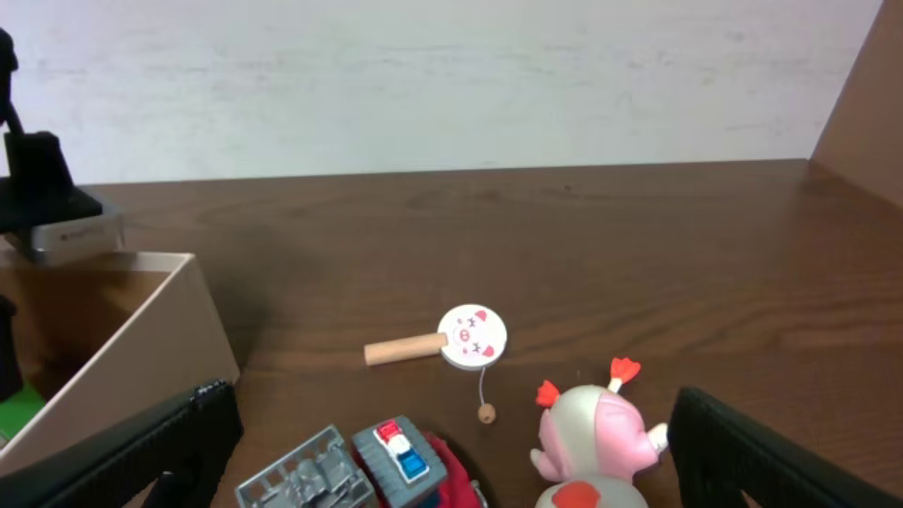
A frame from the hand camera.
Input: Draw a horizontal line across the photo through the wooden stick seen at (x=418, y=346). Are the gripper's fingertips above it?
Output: No.
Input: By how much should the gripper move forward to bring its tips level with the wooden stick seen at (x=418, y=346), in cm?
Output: Roughly 20 centimeters.
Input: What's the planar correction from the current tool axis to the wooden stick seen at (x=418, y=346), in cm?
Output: The gripper should go 2 centimeters left and 12 centimeters down.
